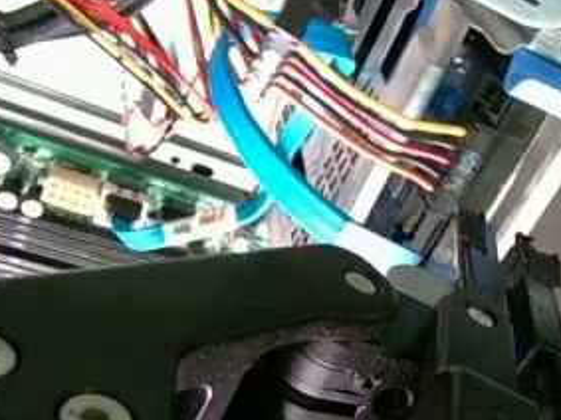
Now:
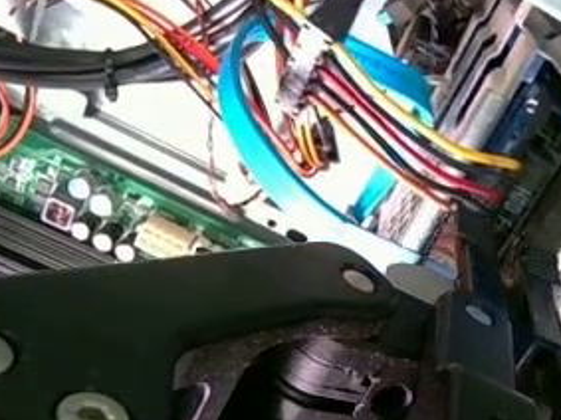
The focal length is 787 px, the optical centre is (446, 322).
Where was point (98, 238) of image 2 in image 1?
[0, 197]
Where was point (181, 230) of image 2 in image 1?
[86, 179]
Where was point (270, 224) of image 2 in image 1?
[174, 161]
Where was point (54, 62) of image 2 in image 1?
out of view
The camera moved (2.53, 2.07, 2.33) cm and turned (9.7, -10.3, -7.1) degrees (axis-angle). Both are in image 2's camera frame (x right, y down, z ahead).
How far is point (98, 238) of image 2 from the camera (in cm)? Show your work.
Match in image 1: (0, 197)
Lens distortion: small
With the camera's turn undone = (0, 197) rotated by (-9.7, 10.3, 7.1) degrees = (186, 295)
Disparity in x = 186 - 98 = 88 px
Pixels from centre = 186 - 446 = -260 px
Depth = (focal length × move right - pixels from centre × move ahead) / disparity = (787 × 2.53 - (-260) × 2.33) / 88 = (1991.11 - (-605.8)) / 88 = 2596.91 / 88 = 29.5 cm
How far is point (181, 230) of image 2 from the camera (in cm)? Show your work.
Match in image 1: (86, 179)
Lens distortion: small
With the camera's turn undone = (86, 179) rotated by (-9.7, 10.3, 7.1) degrees = (261, 287)
Disparity in x = 261 - 181 = 80 px
Pixels from centre = 261 - 446 = -185 px
Depth = (focal length × move right - pixels from centre × move ahead) / disparity = (787 × 2.53 - (-185) × 2.33) / 80 = (1991.11 - (-431.05)) / 80 = 2422.16 / 80 = 30.3 cm
